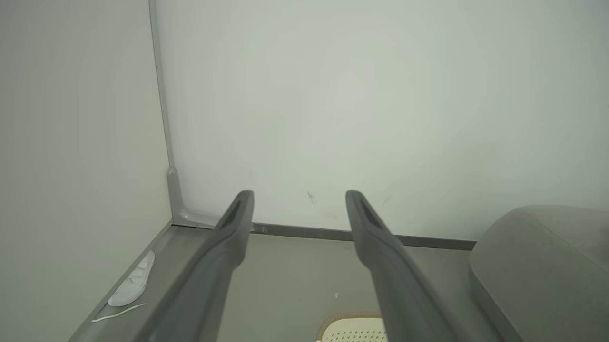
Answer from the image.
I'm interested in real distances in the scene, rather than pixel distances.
1. How far are the spot at (550, 240) and the spot at (255, 56) from each other?
79cm
2. How far are the spot at (514, 59) and the spot at (143, 214) from each other?
104cm
3. How far are the spot at (211, 12) and the spot at (413, 195) from each other?
78cm
4. Range to the spot at (279, 133)?
68cm
5. In this picture, how far from the camera is the spot at (550, 240)?
45cm
6. Camera distance of the spot at (514, 59)?
58cm
7. How much more distant than the spot at (143, 214) is the spot at (413, 195)?
18cm
